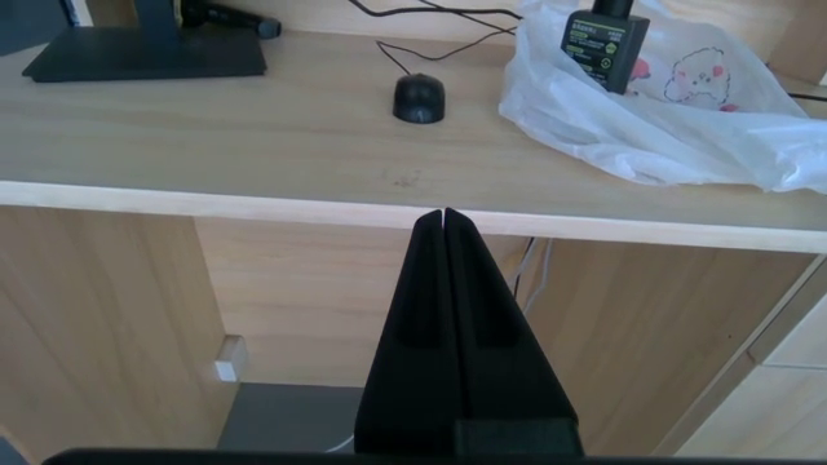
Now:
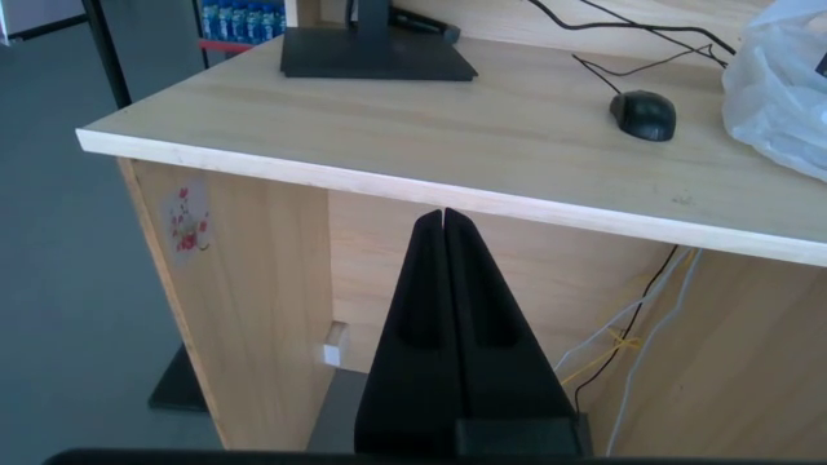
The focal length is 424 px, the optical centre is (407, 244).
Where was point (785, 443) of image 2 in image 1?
[622, 402]
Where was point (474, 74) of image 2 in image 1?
[264, 67]
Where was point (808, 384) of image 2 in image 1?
[633, 344]
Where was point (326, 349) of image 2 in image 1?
[218, 365]
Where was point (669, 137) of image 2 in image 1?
[439, 118]
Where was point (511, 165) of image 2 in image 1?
[238, 162]
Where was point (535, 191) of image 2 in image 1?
[243, 187]
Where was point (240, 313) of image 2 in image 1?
[49, 343]
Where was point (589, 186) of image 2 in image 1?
[312, 176]
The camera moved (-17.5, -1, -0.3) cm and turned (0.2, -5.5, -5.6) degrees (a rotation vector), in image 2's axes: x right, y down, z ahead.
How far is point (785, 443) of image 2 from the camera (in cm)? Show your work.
In image 1: (622, 402)
Lens distortion: small
Without the rotation = (622, 402) rotated by (-0.2, 5.5, 5.6) degrees = (658, 436)
Parallax in x = 658 - 785 = -127 px
Pixels from centre = 658 - 407 = 251 px
Depth = (focal length * move right - pixels from centre * move ahead) / parallax = (424 * (-17.5) - 251 * (-0.3)) / (-127) = (-7420 - (-75.3)) / (-127) = -7344.7 / (-127) = 57.8 cm
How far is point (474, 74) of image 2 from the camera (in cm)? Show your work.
In image 1: (264, 67)
Lens distortion: small
Without the rotation = (264, 67) rotated by (-0.2, 5.5, 5.6) degrees = (325, 62)
Parallax in x = 325 - 474 = -149 px
Pixels from centre = 325 - 407 = -82 px
Depth = (focal length * move right - pixels from centre * move ahead) / parallax = (424 * (-17.5) - (-82) * (-0.3)) / (-149) = (-7420 - 24.6) / (-149) = -7444.6 / (-149) = 50.0 cm
